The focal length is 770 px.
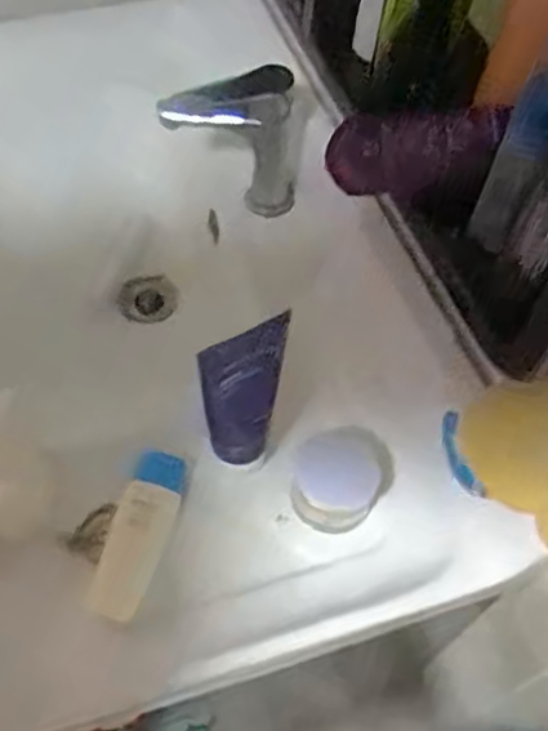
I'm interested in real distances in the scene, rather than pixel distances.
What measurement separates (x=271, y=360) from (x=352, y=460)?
144 millimetres

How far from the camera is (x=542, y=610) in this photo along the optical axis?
2.050 feet

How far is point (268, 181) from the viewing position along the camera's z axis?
2.726 feet

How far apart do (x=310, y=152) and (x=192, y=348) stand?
0.262 metres

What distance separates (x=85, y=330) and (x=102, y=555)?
1.345ft

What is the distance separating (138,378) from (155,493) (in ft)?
1.145

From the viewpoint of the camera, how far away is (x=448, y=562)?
590 mm

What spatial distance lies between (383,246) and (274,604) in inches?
14.45

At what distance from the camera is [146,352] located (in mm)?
931

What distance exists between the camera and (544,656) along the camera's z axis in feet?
2.112

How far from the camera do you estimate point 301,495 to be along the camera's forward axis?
2.052ft

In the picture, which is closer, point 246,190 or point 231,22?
point 246,190

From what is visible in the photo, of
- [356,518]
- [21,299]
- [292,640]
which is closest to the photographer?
[292,640]

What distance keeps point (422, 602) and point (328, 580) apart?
0.075 metres

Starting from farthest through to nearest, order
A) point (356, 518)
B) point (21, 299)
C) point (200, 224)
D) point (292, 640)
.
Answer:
point (21, 299) → point (200, 224) → point (356, 518) → point (292, 640)

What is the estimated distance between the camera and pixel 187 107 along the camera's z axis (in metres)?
0.732

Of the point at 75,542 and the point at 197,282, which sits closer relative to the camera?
the point at 75,542

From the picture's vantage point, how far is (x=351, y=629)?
21.90 inches

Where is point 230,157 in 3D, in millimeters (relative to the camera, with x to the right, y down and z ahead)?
(-48, -228, 840)

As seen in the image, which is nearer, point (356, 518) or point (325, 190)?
point (356, 518)

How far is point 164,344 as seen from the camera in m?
0.914

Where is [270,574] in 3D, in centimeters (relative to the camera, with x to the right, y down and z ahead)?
(-0.4, 16.9, 63.1)

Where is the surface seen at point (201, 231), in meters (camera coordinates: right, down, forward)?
(-0.083, -0.154, 0.876)
